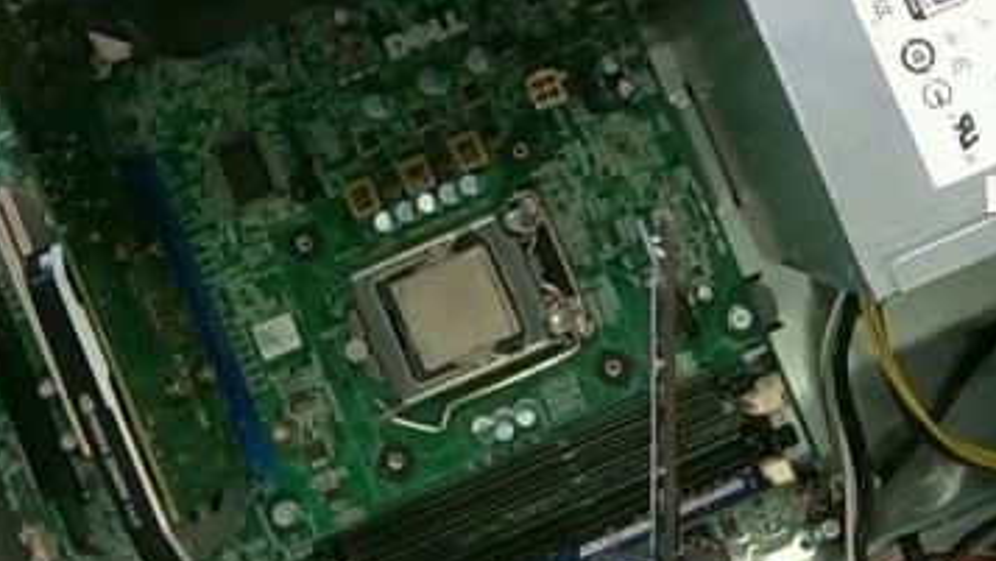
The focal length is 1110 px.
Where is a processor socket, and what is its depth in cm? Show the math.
Location: (470, 308)
Edges: (371, 357), (568, 263)
Apparent size = √((568 − 371)² + (357 − 263)²) = 218 px
Physical size ≈ 6.8 cm
Distance from the camera = focal length × physical size / apparent size = 1110 × 6.8 / 218 = 34.6 cm
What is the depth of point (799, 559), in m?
0.354
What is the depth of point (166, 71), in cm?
35.4
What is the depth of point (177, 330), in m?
0.322
